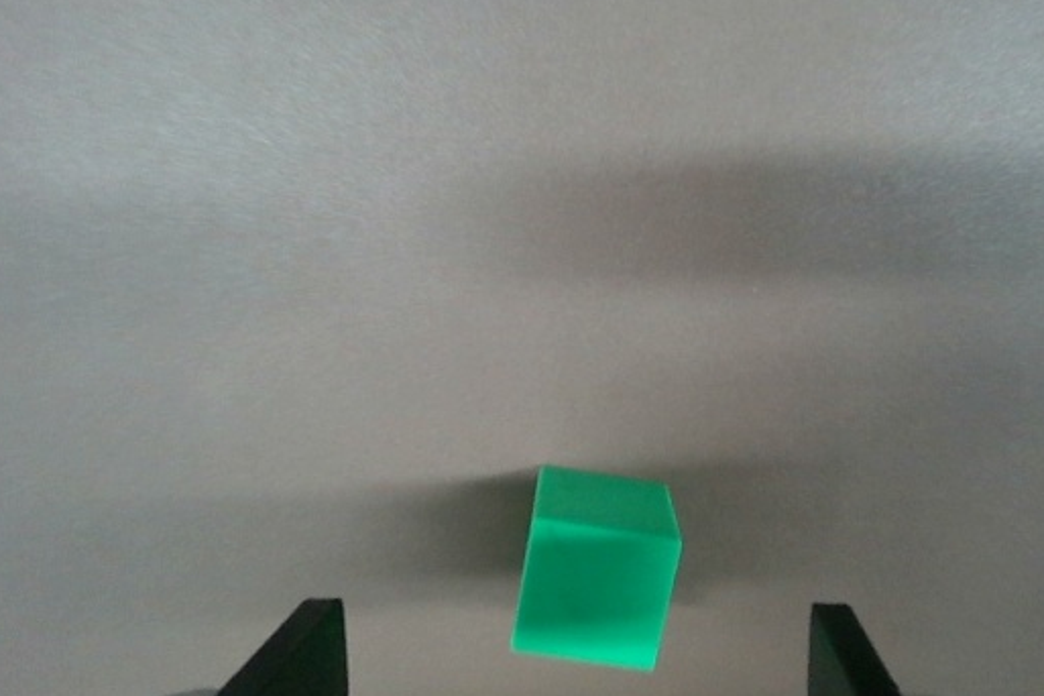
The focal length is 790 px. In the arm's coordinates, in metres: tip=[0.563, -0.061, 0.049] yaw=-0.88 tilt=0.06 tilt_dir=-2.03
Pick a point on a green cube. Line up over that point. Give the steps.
Green cube: at (597, 568)
Going straight down, the gripper lands at: (580, 645)
Gap right in the image ≈ 0.005 m
Gap up in the image ≈ 0.017 m
Image right, in the arm's axes = (cos(yaw), sin(yaw)) = (cos(-0.88), sin(-0.88)) = (0.637, -0.771)
Image up, in the arm's axes = (-sin(yaw), cos(yaw)) = (0.771, 0.637)
Move = gap right · image right + gap up · image up = 0.005 · (0.637, -0.771) + 0.017 · (0.771, 0.637) = (0.016, 0.007) m
Goal = tip + move = (0.563, -0.061) + (0.016, 0.007) = (0.579, -0.054) m
Length of the move = √(0.016² + 0.007²) = 0.017 m
Lined up already (within 0.02 m)? 0.017 < 0.02, so yes
